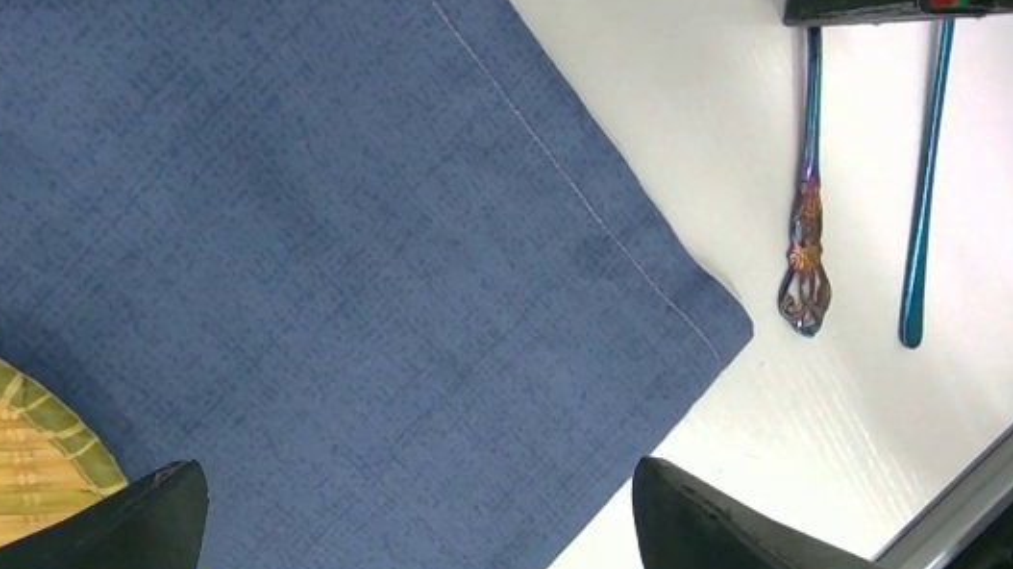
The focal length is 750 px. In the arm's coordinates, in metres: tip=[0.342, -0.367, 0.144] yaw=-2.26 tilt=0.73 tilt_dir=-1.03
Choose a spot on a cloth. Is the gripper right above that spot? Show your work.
Cloth: pixel (262, 185)
Going straight down, the gripper lands at: (324, 375)
Error right in the picture: about -0.019 m
Error up in the picture: about 0.064 m
Picture right, in the arm's axes = (cos(yaw), sin(yaw)) = (cos(-2.26), sin(-2.26)) = (-0.636, -0.772)
Picture up, in the arm's axes = (-sin(yaw), cos(yaw)) = (0.772, -0.636)
Move = error right * picture right + error up * picture up = -0.019 * (-0.636, -0.772) + 0.064 * (0.772, -0.636) = (0.061, -0.026) m
Target = tip + move = (0.342, -0.367) + (0.061, -0.026) = (0.403, -0.393) m
Distance to move = sqrt(0.061^2 + (-0.026)^2) = 0.066 m
Lined up (within 0.02 m)? 0.066 >= 0.02, so no
